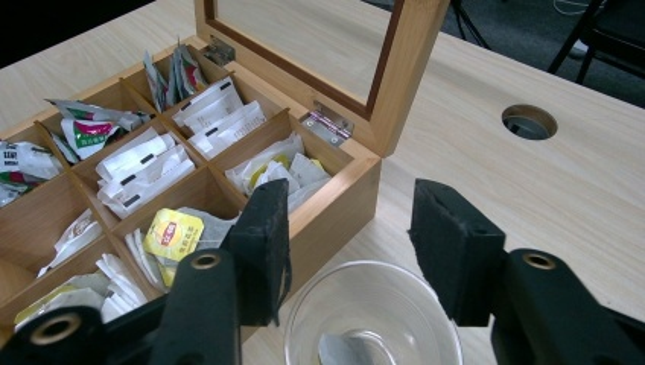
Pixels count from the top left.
What's the actual width across the yellow label near 174,234? [cm]

3.1

Estimate how far from the lens the box near 292,90 is. [cm]

24.7

Length of the straight line joining the lid near 339,50 and the box near 292,90? [cm]

19.2

distance from camera to the lid near 339,50? [cm]

40.8

For this image, determine the depth of the yellow label near 174,234. [cm]

20.1

